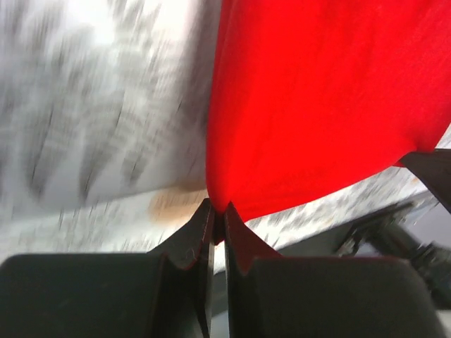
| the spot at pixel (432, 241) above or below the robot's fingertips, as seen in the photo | below |
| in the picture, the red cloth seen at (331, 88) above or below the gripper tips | above |
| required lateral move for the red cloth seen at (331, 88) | right |
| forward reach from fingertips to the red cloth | 57 mm |
